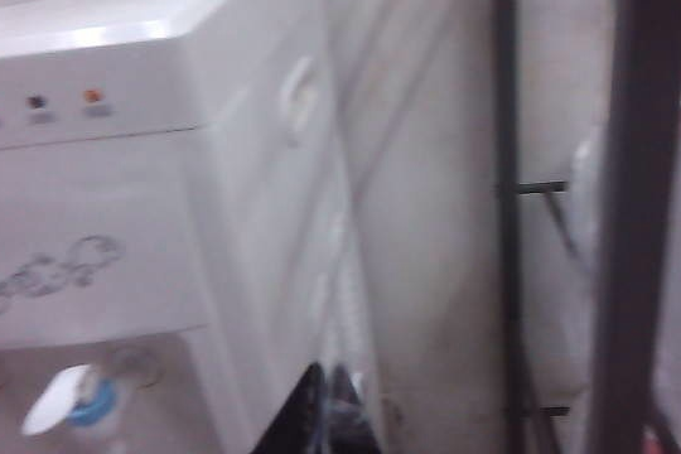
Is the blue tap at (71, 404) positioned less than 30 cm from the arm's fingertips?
Yes
